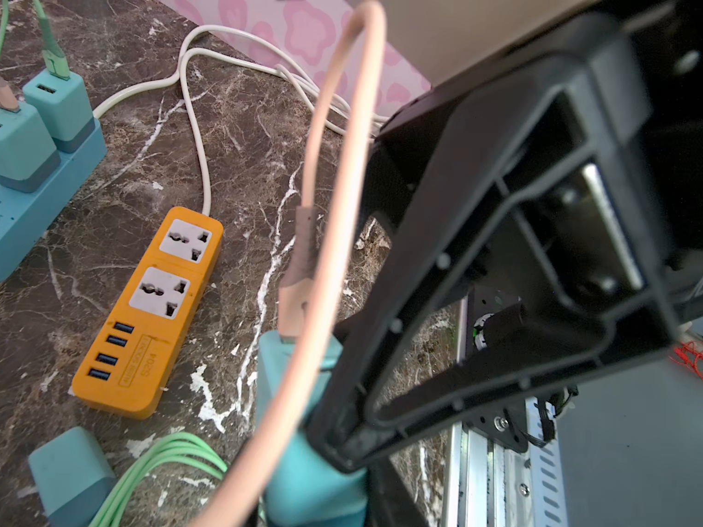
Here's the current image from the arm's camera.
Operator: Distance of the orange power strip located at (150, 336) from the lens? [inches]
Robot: It's roughly 8.7 inches from the lens.
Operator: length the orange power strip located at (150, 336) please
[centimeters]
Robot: My estimate is 15.8 centimeters.
